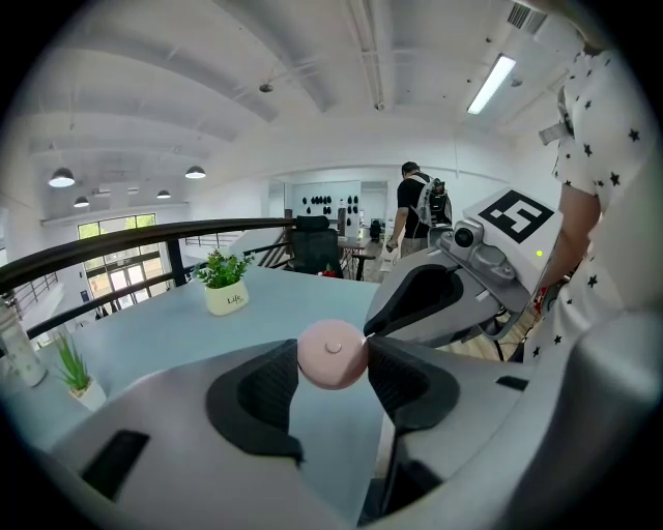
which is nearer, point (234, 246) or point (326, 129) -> point (234, 246)
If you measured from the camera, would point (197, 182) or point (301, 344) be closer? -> point (301, 344)
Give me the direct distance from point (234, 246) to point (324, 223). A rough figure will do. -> 1.8 metres
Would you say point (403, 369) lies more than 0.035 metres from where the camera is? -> yep
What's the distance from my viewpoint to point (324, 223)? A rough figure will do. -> 1.6 metres
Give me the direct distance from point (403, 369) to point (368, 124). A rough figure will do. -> 4.0 metres
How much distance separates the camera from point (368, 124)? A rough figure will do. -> 2.6 metres
